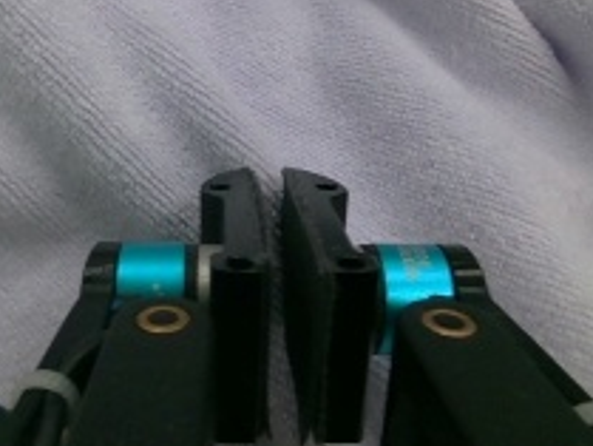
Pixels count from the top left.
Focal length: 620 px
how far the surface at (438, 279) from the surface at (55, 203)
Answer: 6.0 centimeters
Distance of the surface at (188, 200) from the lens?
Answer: 10.5 centimeters
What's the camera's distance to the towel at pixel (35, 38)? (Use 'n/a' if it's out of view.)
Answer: 9.6 centimeters
